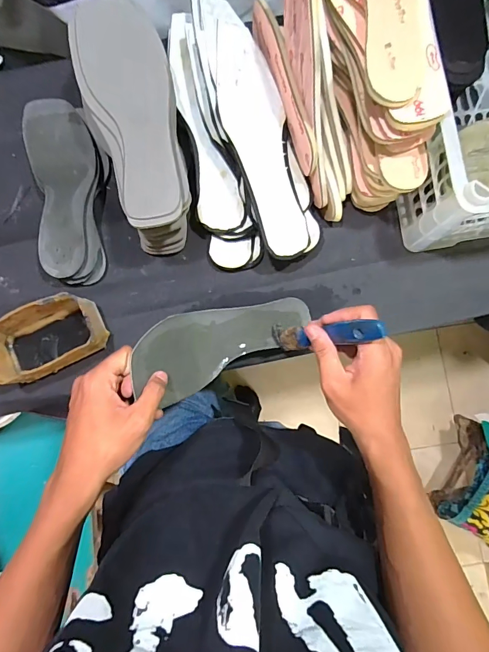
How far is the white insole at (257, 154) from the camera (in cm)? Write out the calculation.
Edges: (221, 21), (300, 255)
Actual span ~ 29.5 cm
Span in pixels = sqrt((300 - 221)**2 + (255 - 21)**2) = 247 px
Focal length ~ 390 px
Distance from the camera = focal length * actual span / span in pixels = 390 * 29.5 / 247 = 46.6 cm
